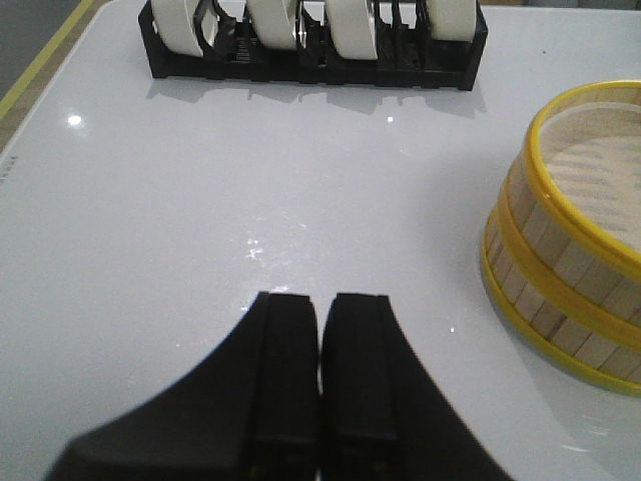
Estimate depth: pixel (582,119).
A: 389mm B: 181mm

A

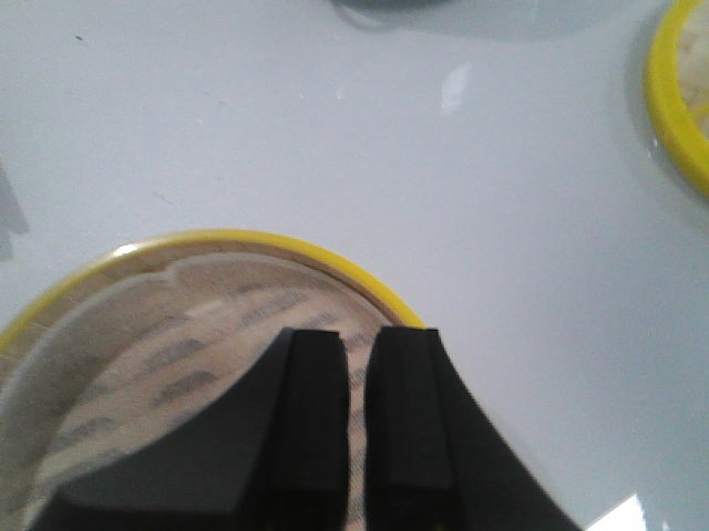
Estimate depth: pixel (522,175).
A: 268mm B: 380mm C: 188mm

B

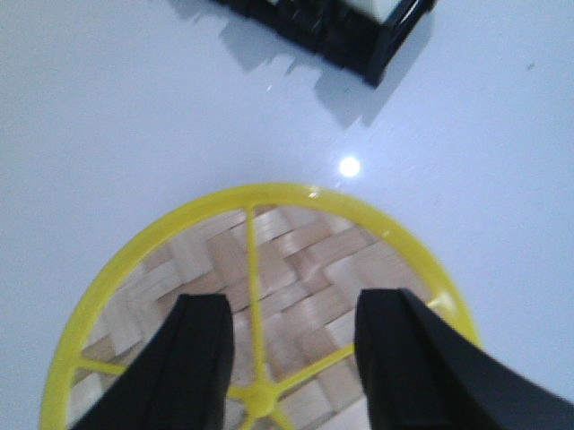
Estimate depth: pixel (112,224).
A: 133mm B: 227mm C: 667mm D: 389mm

D

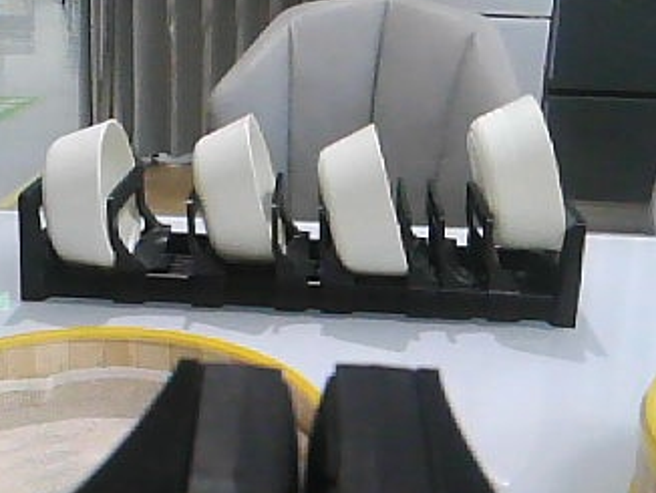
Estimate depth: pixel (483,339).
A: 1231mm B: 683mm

B

